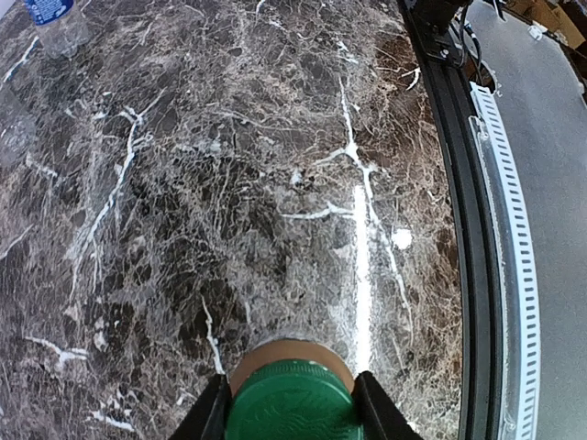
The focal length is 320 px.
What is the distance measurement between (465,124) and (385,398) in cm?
37.8

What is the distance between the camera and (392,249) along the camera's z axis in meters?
0.276

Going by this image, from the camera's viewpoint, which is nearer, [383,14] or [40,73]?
[40,73]

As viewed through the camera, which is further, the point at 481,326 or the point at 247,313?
the point at 481,326

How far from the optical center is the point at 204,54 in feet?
1.054

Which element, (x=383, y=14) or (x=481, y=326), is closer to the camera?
(x=481, y=326)

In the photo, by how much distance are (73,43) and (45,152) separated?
6.12 inches

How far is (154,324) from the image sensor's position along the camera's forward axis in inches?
9.04

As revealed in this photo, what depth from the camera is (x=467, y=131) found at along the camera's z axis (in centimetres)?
33.8

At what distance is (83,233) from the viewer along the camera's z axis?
0.242 m

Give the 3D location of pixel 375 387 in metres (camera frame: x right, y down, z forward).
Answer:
(0.025, 0.046, 0.076)

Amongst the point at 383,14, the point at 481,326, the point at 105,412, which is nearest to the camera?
the point at 105,412

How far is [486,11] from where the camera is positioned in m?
0.479

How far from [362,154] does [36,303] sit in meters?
0.345

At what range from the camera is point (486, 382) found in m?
0.246

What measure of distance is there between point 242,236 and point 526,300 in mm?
320

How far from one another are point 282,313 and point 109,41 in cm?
38.4

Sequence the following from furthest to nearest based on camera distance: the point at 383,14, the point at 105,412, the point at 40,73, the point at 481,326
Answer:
the point at 383,14 → the point at 40,73 → the point at 481,326 → the point at 105,412

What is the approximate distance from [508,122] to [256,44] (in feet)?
1.195

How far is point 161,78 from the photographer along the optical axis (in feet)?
0.997

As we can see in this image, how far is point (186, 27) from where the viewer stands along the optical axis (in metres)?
0.334

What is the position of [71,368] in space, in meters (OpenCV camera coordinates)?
(-0.183, 0.125, 0.205)

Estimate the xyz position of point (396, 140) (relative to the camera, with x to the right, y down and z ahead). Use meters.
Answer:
(0.118, -0.086, 0.316)
